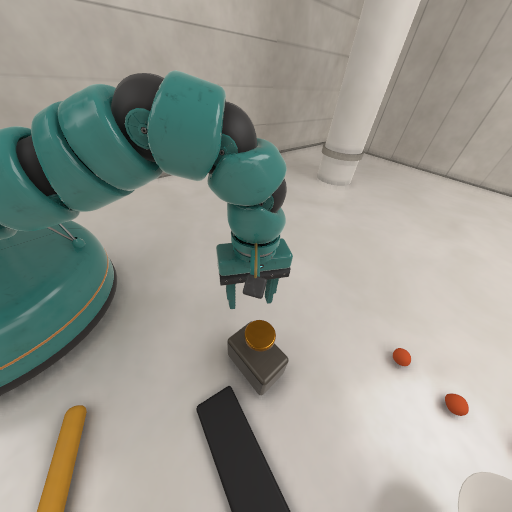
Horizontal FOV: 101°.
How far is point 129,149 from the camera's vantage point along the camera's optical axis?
7.17 inches

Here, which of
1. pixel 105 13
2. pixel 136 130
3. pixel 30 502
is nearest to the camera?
pixel 136 130

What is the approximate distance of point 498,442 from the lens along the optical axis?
48.6 centimetres

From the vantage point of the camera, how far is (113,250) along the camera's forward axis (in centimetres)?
86.0

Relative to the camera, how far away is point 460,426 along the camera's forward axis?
0.503 metres

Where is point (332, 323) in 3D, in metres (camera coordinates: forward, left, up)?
(0.685, -0.249, -0.220)

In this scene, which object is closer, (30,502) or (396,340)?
(30,502)

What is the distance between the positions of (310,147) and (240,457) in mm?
2550

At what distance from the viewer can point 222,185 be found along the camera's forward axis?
0.687 ft

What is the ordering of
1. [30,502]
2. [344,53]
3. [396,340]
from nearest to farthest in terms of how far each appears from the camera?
[30,502] < [396,340] < [344,53]

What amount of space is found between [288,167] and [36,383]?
182.9cm

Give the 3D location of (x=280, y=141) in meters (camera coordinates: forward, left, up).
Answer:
(2.018, -0.235, 1.098)

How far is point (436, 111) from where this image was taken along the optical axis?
178.5 cm

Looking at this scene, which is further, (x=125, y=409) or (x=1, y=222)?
(x=125, y=409)

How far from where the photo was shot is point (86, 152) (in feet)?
0.581

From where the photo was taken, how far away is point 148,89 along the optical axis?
169 millimetres

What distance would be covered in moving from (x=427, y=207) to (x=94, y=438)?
1896 mm

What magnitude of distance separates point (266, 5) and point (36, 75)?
1349mm

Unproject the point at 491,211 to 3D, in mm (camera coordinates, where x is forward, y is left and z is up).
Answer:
(1430, -1601, 302)

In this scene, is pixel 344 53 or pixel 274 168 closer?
pixel 274 168

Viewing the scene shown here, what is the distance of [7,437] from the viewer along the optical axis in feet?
1.406

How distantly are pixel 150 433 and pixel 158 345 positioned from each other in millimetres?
196

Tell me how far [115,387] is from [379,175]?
2.151 meters
